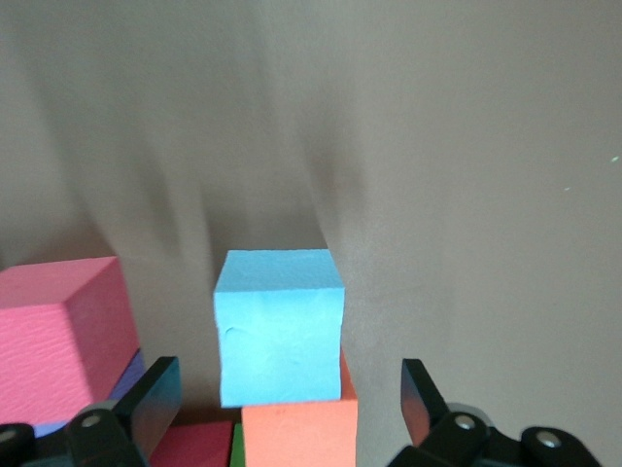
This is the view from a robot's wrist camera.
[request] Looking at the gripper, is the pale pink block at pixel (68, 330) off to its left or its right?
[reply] left
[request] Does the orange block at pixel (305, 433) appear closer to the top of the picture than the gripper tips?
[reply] no
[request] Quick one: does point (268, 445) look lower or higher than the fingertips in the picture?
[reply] lower
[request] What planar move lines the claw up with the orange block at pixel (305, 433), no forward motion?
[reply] 0.7 cm to the right / 2.2 cm down
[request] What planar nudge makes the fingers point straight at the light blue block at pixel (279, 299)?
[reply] 0.3 cm to the left / 4.1 cm up
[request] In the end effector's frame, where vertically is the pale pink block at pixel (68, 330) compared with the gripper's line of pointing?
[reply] 2.2 cm up
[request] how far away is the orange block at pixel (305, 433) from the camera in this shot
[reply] about 16.2 cm
